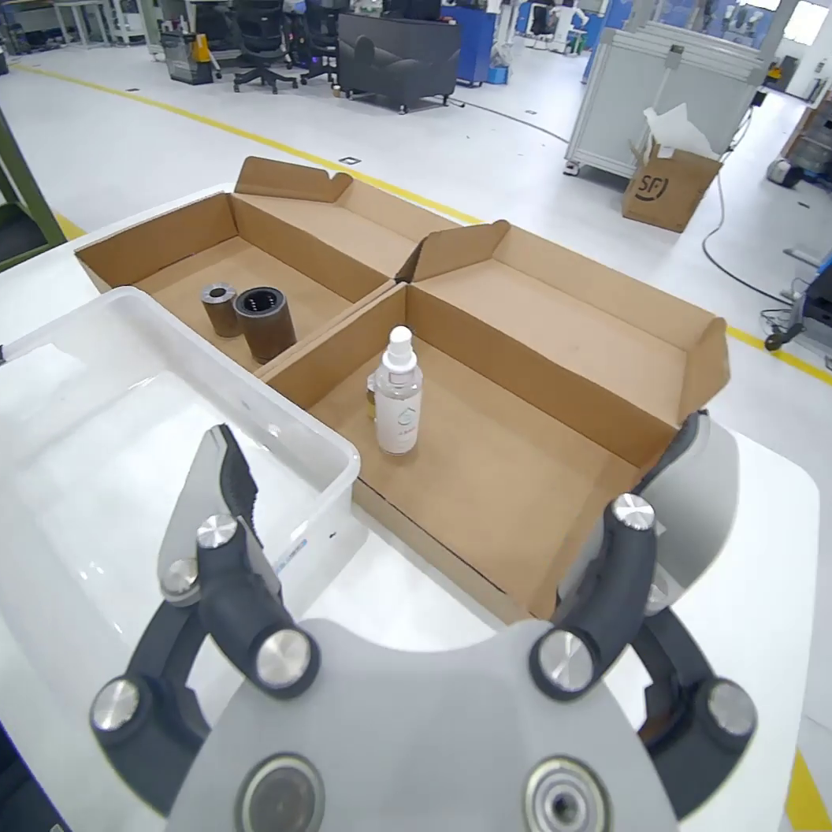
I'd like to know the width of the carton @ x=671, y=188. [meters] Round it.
About 0.38m
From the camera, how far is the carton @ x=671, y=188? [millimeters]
About 1926mm
